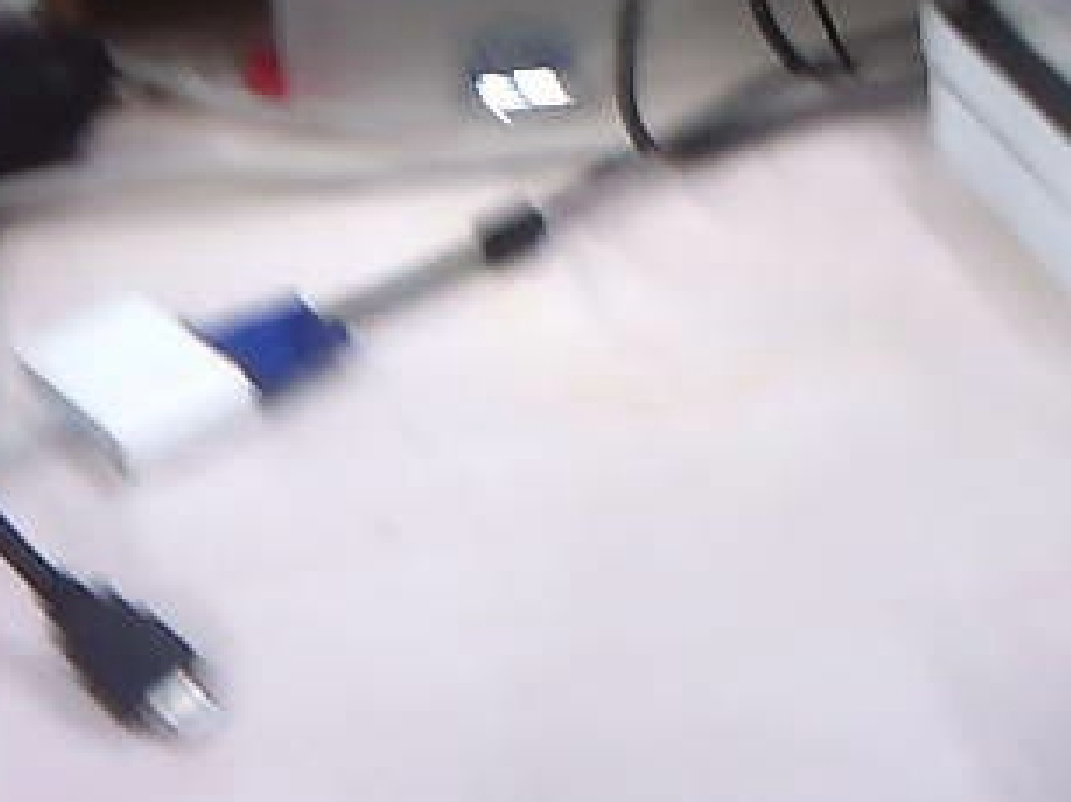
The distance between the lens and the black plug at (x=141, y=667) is 345 millimeters.
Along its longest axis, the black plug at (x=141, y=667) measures 44 millimeters.
